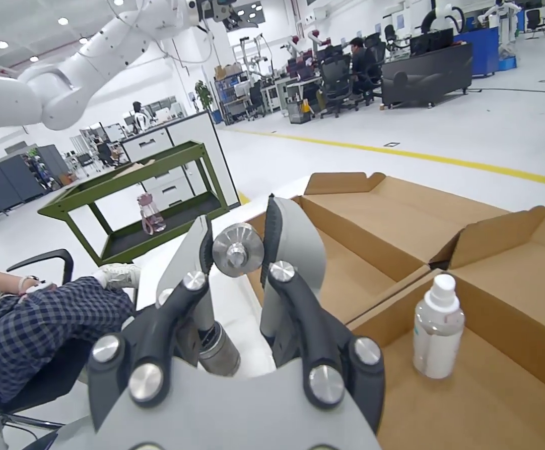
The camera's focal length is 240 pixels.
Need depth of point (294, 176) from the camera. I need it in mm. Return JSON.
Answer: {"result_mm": 2518}
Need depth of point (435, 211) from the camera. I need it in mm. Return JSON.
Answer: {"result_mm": 512}
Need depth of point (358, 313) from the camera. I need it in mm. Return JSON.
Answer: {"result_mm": 294}
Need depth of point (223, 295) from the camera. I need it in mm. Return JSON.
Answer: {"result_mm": 389}
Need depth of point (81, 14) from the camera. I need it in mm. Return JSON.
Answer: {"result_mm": 4304}
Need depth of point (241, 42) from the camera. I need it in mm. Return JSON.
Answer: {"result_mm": 5737}
